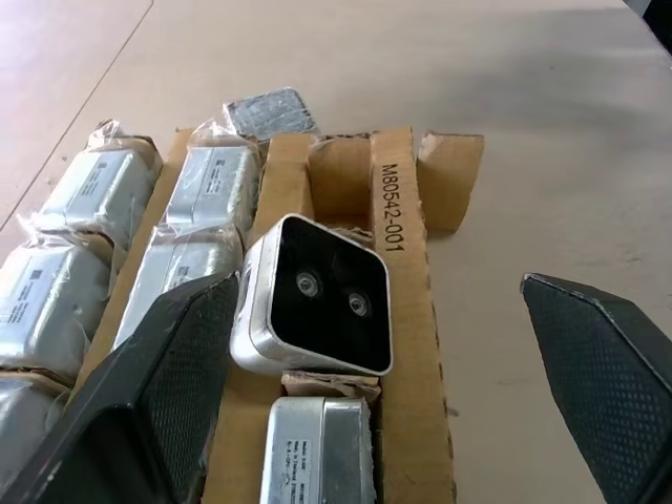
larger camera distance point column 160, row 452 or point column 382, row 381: point column 382, row 381
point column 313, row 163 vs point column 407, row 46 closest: point column 313, row 163
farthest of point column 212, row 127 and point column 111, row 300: point column 212, row 127
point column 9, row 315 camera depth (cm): 11.8
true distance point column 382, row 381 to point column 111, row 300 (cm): 9.2
